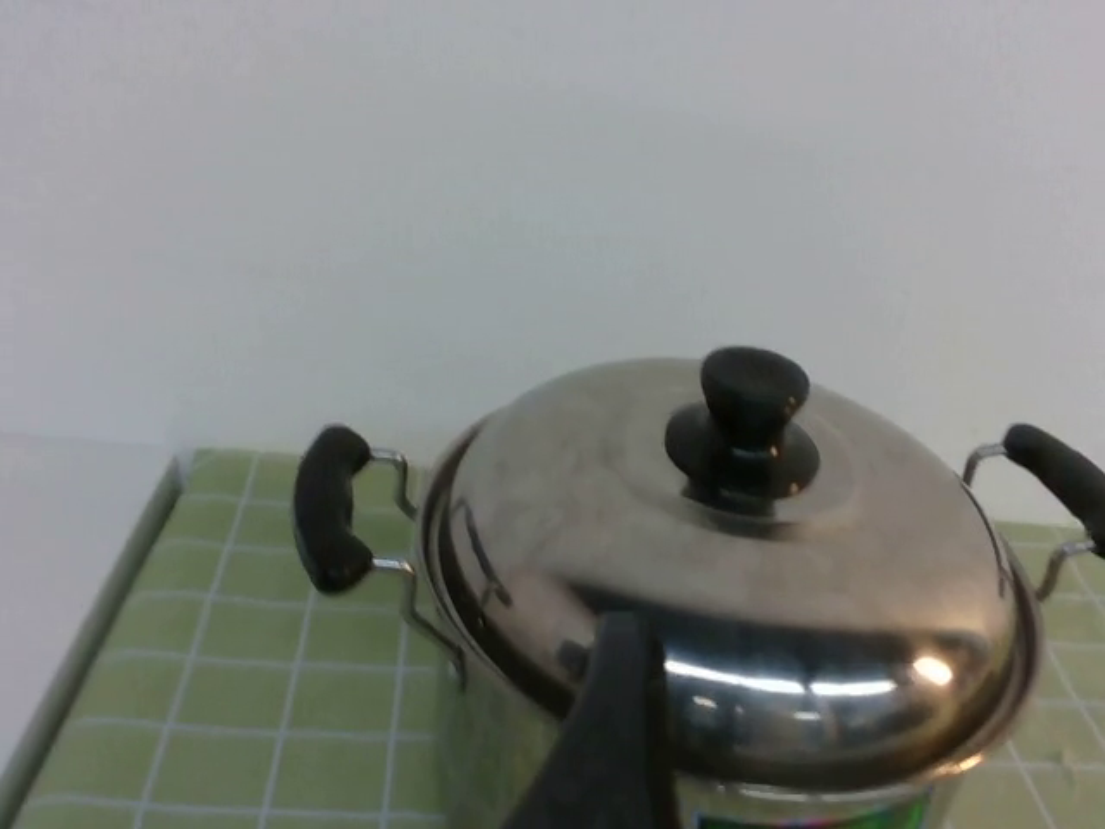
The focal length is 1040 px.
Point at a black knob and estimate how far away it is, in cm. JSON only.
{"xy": [753, 389], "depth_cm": 34.8}
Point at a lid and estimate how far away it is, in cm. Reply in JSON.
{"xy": [819, 577], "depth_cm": 33.3}
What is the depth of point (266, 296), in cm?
58.3
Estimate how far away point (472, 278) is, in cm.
57.6
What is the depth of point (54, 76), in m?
0.511
